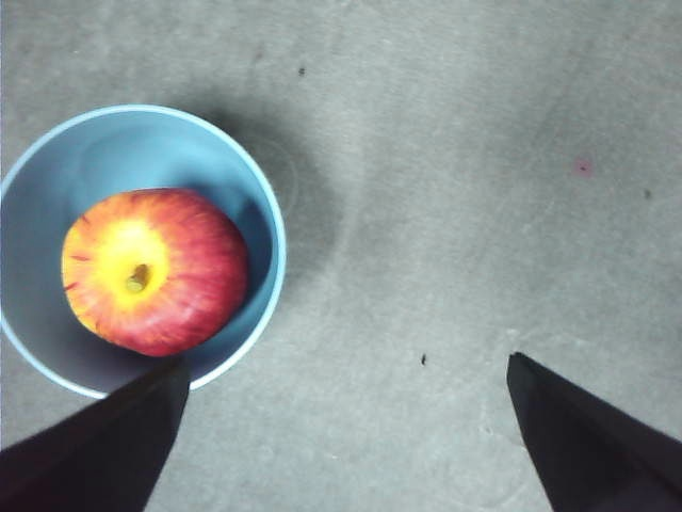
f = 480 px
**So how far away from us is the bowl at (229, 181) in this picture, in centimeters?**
23.7 cm.

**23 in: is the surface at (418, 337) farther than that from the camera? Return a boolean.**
false

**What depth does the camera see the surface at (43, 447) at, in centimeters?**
8.0 cm.

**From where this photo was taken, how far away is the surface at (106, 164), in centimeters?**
I'd say 22.4 cm.

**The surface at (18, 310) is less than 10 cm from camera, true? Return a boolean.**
false

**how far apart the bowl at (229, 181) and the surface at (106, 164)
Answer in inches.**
The distance is about 2.2 in.

